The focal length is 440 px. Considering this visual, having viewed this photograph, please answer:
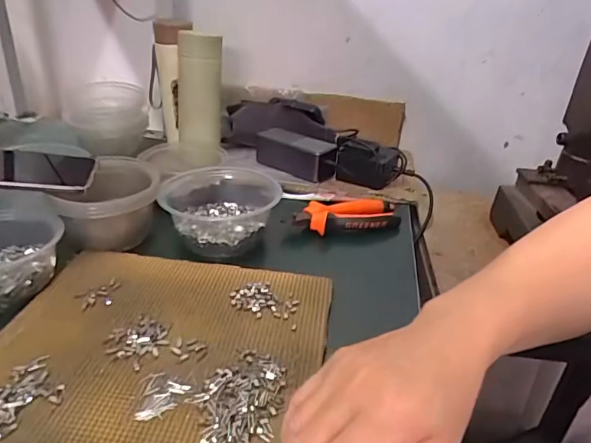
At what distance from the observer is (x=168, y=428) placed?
0.300 meters

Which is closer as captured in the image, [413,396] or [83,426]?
[413,396]

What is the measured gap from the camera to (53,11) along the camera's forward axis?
851 millimetres

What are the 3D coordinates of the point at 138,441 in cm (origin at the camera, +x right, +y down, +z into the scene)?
(-10.2, 14.4, 29.2)

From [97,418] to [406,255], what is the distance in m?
0.406

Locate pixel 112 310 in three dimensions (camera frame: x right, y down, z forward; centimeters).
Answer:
(-16.3, 7.9, 39.6)

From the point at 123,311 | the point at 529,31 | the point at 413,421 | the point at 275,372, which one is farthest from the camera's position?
the point at 529,31

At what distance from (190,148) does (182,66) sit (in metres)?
0.119

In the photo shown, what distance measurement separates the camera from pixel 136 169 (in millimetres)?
520

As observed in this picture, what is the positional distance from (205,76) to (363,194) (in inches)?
11.01

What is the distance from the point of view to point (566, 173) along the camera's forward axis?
0.496 metres

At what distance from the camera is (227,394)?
32.2 centimetres

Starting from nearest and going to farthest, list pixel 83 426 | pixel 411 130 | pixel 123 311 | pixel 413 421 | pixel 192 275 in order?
1. pixel 413 421
2. pixel 83 426
3. pixel 123 311
4. pixel 192 275
5. pixel 411 130

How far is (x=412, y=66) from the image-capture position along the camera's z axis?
2.477 ft

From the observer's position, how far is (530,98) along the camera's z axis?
741 millimetres

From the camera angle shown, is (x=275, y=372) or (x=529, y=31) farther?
(x=529, y=31)

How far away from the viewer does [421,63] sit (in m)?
0.751

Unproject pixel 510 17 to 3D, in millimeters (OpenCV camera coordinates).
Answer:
(323, -307, 654)

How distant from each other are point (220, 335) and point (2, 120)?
72.6cm

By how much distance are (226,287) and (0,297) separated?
0.638 ft

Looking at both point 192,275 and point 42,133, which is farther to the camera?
point 42,133

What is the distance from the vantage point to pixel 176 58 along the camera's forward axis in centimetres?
64.7

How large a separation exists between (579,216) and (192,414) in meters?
0.328
